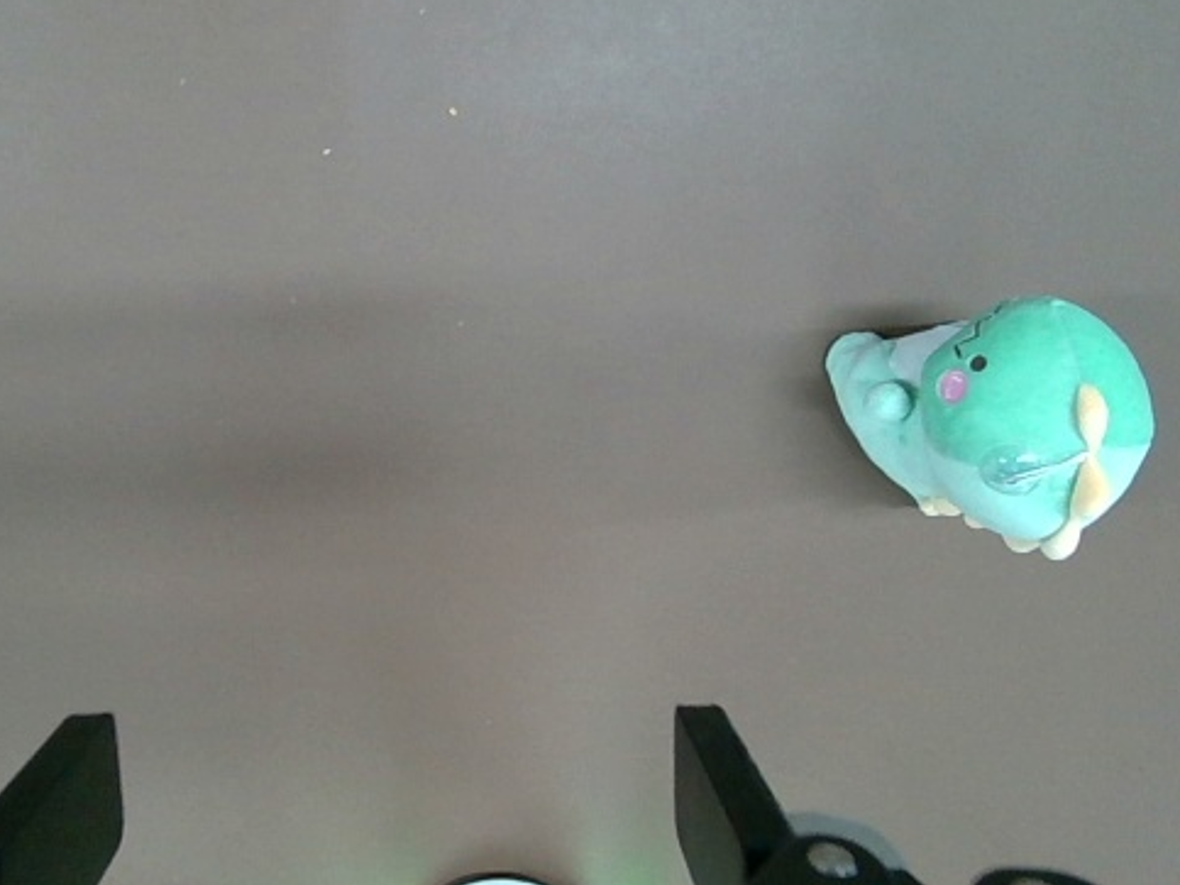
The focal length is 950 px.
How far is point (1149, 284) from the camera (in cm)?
60.2
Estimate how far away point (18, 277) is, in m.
0.616
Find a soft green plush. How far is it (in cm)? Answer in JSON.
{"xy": [1010, 416], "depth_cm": 45.6}
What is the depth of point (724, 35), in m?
0.573
